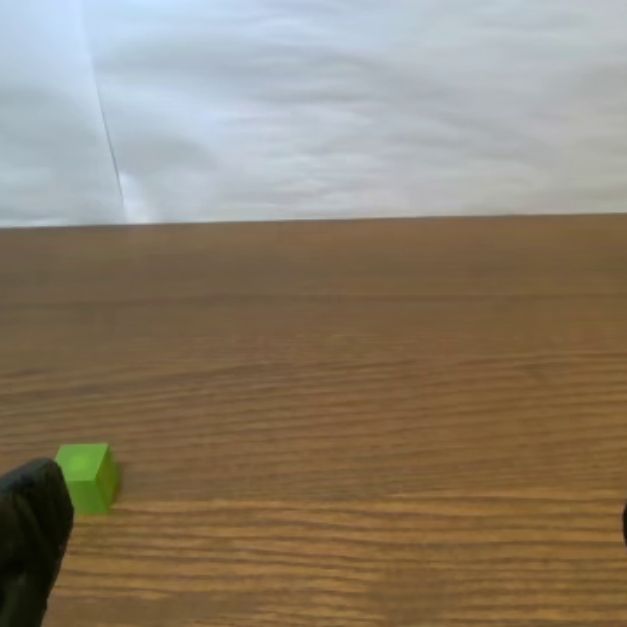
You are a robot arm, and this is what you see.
Which way, and how far, should the hand shift sideways to be centered on the green cube? A rough figure will do.

141 millimetres left

How far in front of the tool tip does the green cube sit along the gripper's pointing direction, ignoring sideways offset? A rough figure will do.

156 millimetres

